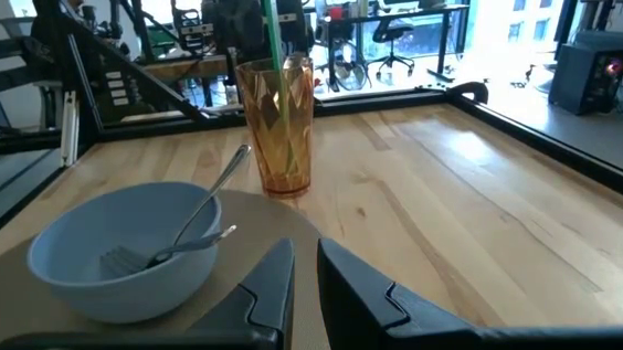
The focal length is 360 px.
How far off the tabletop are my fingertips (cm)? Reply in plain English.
The fingertips are 15.0 cm off the tabletop.
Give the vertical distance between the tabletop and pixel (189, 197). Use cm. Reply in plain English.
Measured up from the tabletop, pixel (189, 197) is at 6.2 cm.
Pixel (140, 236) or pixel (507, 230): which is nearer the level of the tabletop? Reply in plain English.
The one that's lower is pixel (507, 230).
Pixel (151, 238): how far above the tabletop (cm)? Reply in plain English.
Relative to the tabletop, the height of pixel (151, 238) is 2.5 cm.
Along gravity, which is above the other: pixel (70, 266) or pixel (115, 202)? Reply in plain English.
Of pixel (70, 266) and pixel (115, 202), pixel (115, 202) is higher.
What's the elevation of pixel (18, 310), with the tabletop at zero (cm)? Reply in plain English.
Measured up from the tabletop, pixel (18, 310) is at 0.0 cm.
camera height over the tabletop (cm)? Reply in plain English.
The lens's height over the tabletop is 21.9 cm.
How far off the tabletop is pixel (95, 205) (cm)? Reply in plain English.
Measured up from the tabletop, pixel (95, 205) is at 6.6 cm.
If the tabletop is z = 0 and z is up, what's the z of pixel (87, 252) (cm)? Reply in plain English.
Pixel (87, 252) is 3.5 cm above the tabletop.
